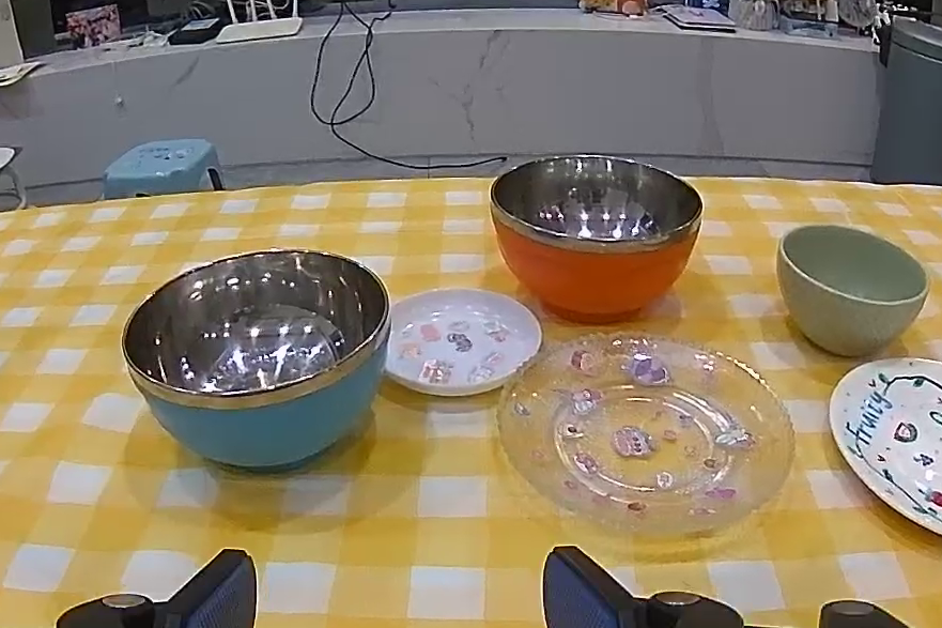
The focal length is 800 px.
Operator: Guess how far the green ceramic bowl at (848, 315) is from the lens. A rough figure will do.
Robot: about 39 centimeters
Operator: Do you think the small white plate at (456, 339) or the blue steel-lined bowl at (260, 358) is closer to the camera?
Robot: the blue steel-lined bowl
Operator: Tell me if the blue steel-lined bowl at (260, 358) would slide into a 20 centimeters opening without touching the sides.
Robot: yes
